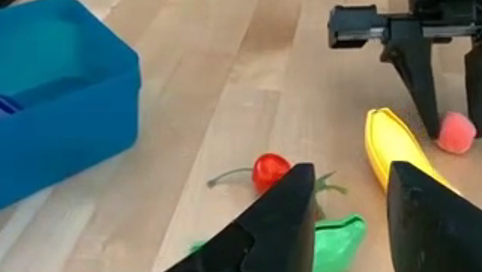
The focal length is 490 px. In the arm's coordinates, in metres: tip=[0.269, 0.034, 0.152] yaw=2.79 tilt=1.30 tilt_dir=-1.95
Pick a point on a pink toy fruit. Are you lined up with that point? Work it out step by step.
Pink toy fruit: at (457, 134)
Going straight down, the gripper lands: below the image
Error right in the image ~ 0.107 m
Error up in the image ~ 0.188 m
Image right, in the arm's axes = (cos(yaw), sin(yaw)) = (cos(2.79), sin(2.79)) = (-0.939, 0.344)
Image up, in the arm's axes = (-sin(yaw), cos(yaw)) = (-0.344, -0.939)
Move = error right * image right + error up * image up = 0.107 * (-0.939, 0.344) + 0.188 * (-0.344, -0.939) = (-0.165, -0.140) m
Target = tip + move = (0.269, 0.034) + (-0.165, -0.140) = (0.104, -0.106) m
Distance to move = sqrt((-0.165)**2 + (-0.140)**2) = 0.216 m
Lined up (within 0.02 m)? 0.216 >= 0.02, so no
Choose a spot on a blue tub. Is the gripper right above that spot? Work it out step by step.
Blue tub: at (33, 51)
Going straight down, the gripper lands: below the image
Error right in the image ~ -0.211 m
Error up in the image ~ 0.246 m
Image right, in the arm's axes = (cos(yaw), sin(yaw)) = (cos(2.79), sin(2.79)) = (-0.939, 0.344)
Image up, in the arm's axes = (-sin(yaw), cos(yaw)) = (-0.344, -0.939)
Move = error right * image right + error up * image up = -0.211 * (-0.939, 0.344) + 0.246 * (-0.344, -0.939) = (0.114, -0.304) m
Target = tip + move = (0.269, 0.034) + (0.114, -0.304) = (0.383, -0.270) m
Distance to move = sqrt(0.114**2 + (-0.304)**2) = 0.325 m
Lined up (within 0.02 m)? 0.325 >= 0.02, so no
